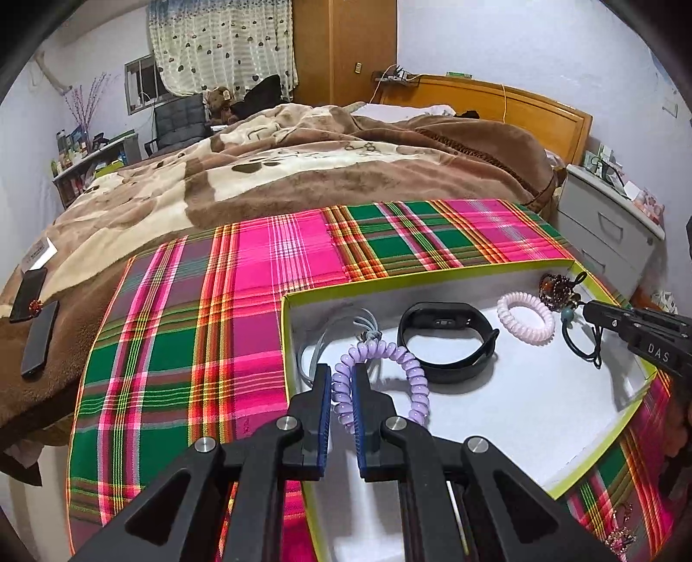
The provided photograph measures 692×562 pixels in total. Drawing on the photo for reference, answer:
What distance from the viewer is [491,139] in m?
0.656

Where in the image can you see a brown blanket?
(303,173)

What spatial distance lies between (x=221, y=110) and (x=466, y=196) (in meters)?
2.173

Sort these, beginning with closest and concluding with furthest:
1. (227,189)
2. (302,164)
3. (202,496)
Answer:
(202,496)
(227,189)
(302,164)

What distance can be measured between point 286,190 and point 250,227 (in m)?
0.259

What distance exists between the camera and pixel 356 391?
0.099m

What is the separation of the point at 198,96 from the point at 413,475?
2545 mm

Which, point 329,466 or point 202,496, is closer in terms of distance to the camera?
point 202,496

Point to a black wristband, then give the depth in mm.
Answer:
[448, 342], 167 mm

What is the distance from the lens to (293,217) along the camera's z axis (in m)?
0.293

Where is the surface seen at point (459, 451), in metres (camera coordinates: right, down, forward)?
(0.036, 0.046, 0.066)

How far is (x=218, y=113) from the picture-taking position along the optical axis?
162.9cm

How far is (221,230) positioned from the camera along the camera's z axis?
0.915 feet

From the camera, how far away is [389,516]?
0.094 metres

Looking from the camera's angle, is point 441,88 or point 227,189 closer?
point 227,189

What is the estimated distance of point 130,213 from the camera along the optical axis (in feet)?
1.450

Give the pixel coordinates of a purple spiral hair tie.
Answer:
[389, 359]

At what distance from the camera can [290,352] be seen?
0.138 m

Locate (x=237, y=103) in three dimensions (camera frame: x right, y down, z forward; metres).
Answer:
(-0.865, -1.624, 1.597)

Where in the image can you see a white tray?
[541, 432]

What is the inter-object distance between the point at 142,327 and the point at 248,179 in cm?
48.7
